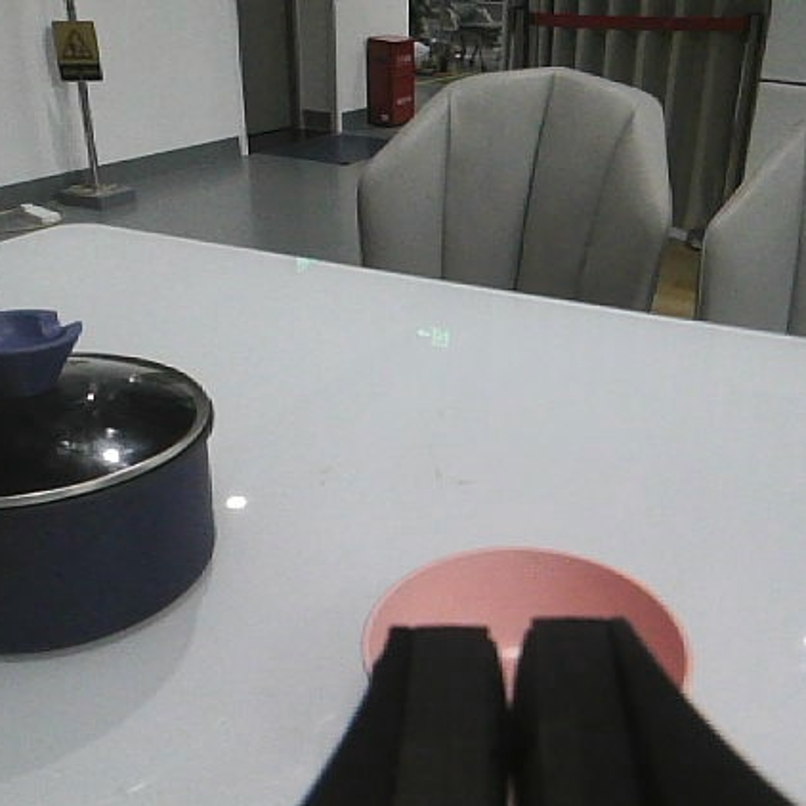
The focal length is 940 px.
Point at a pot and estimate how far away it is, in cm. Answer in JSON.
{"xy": [48, 491], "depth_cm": 42.0}
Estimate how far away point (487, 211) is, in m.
1.45
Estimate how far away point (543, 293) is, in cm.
145.4
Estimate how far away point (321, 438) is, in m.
0.67
